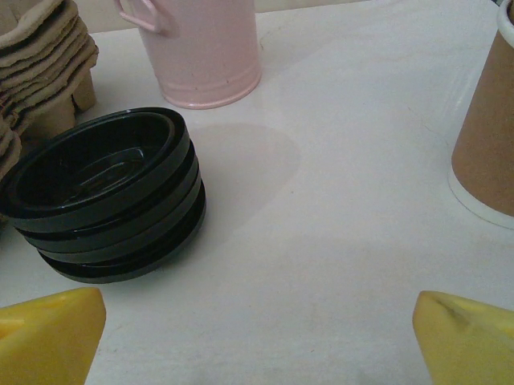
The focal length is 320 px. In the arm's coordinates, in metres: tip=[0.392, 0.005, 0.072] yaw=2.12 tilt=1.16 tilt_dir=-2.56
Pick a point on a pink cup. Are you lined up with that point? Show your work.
Pink cup: pixel (201, 42)
Spot straight below the gripper: (270, 351)
Error right in the image ≈ -0.039 m
Error up in the image ≈ 0.180 m
Image right, in the arm's axes = (cos(yaw), sin(yaw)) = (cos(2.12), sin(2.12)) = (-0.522, 0.853)
Image up, in the arm's axes = (-sin(yaw), cos(yaw)) = (-0.853, -0.522)
Move = error right · image right + error up · image up = -0.039 · (-0.522, 0.853) + 0.180 · (-0.853, -0.522) = (-0.133, -0.127) m
Target = tip + move = (0.392, 0.005) + (-0.133, -0.127) = (0.259, -0.122) m
Length of the move = √((-0.133)² + (-0.127)²) = 0.184 m
Lined up (within 0.02 m)? 0.184 ≥ 0.02, so no
